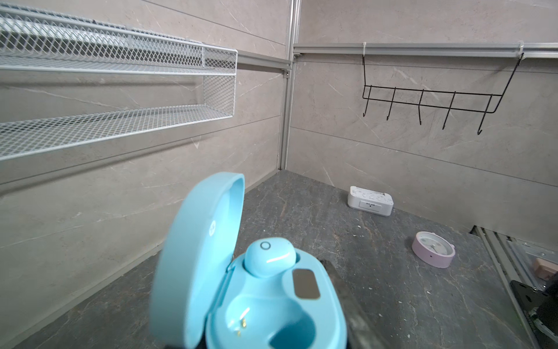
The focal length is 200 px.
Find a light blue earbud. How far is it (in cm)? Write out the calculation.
Pixel: (270, 257)
Edges: (244, 261), (295, 254)
Size in the image = sqrt((295 - 244)**2 + (261 - 254)**2) = 51 px
Real size ~ 2.2 cm
Depth = focal length * real size / size in the image = 200 * 2.2 / 51 = 8.6 cm
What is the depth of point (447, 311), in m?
0.388
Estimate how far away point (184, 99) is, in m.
0.468
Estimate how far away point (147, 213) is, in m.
0.455
